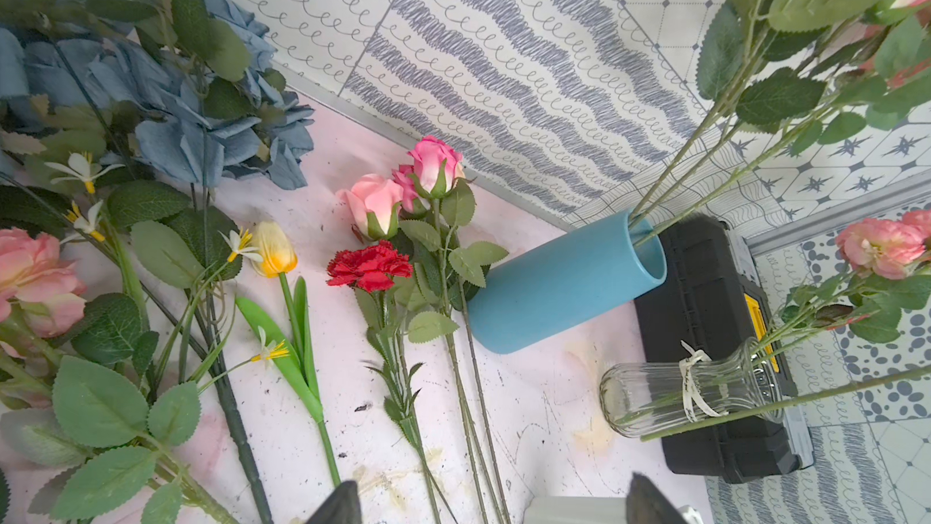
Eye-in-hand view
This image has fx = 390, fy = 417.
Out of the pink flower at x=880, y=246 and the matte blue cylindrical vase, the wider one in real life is the matte blue cylindrical vase.
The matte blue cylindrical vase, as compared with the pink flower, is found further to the left in the image.
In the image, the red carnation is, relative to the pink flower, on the left.
